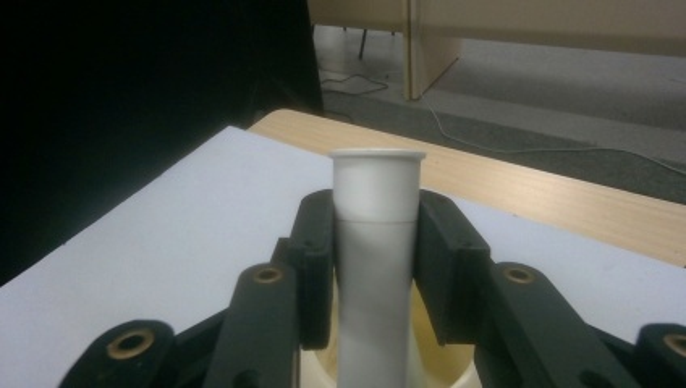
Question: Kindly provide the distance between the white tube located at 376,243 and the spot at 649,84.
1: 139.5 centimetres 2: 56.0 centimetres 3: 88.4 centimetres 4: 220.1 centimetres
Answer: 4

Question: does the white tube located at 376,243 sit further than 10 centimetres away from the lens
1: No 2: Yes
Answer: 1

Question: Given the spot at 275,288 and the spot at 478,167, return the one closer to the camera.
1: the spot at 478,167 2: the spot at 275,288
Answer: 2

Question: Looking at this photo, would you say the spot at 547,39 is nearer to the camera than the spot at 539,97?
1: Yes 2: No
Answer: 1

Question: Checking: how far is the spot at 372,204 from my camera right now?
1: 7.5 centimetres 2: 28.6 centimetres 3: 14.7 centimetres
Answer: 1

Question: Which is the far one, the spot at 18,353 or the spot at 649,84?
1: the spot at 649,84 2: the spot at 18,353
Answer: 1

